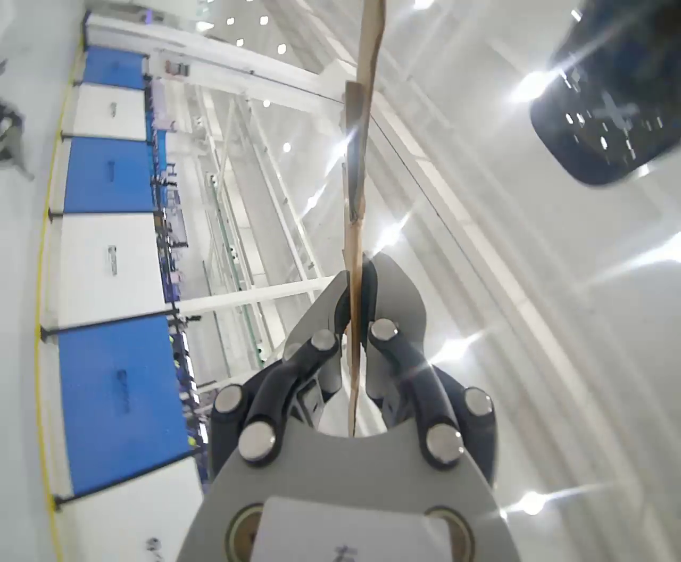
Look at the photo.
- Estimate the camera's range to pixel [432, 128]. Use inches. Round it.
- 162 in.
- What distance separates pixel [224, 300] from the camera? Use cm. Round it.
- 364 cm.
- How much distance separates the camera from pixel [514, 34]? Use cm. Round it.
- 296 cm.
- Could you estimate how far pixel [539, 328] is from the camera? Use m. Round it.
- 3.97 m.
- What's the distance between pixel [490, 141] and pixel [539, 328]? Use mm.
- 2925 mm.
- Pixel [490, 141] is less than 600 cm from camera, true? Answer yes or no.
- Yes.
